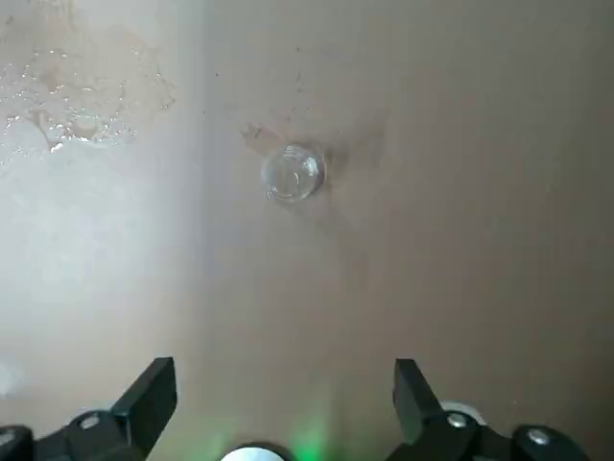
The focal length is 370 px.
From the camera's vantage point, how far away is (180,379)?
0.656 meters

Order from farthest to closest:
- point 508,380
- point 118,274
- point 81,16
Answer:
1. point 508,380
2. point 118,274
3. point 81,16

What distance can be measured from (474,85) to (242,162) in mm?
362

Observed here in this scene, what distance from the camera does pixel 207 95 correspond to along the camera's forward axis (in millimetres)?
545

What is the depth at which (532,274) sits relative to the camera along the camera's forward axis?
61.0 centimetres

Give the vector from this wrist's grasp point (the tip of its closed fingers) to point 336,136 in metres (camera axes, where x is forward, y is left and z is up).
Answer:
(0.403, -0.051, 0.198)

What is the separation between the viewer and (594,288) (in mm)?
615

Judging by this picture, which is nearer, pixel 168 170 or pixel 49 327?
pixel 168 170

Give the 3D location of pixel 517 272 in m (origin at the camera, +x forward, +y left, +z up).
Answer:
(0.609, -0.345, -0.066)

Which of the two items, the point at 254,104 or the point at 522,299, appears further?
the point at 522,299

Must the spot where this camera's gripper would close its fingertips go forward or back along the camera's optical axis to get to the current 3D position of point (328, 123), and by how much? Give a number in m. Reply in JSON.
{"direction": "forward", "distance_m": 0.398}

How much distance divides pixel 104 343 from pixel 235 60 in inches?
20.30

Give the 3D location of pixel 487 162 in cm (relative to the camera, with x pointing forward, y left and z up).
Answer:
(56.7, -27.5, 10.6)

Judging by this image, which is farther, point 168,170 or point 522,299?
point 522,299

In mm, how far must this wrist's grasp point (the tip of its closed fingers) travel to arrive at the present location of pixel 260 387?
556

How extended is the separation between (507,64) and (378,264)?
351 mm

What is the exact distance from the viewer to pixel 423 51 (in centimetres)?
53.0

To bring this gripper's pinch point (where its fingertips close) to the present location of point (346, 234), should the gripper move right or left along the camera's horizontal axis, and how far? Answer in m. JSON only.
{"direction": "right", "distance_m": 0.070}

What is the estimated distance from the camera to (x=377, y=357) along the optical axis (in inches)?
25.43

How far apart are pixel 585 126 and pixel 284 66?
1.505 ft

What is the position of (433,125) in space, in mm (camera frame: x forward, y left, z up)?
(555, -187, 160)

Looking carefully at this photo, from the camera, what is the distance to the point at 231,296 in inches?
24.35

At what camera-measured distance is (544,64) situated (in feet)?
1.752

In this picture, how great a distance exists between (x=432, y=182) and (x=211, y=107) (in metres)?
0.353

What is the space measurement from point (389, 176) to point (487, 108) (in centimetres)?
17.3

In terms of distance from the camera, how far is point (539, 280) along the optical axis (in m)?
0.612

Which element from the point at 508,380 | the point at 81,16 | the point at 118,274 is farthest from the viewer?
the point at 508,380
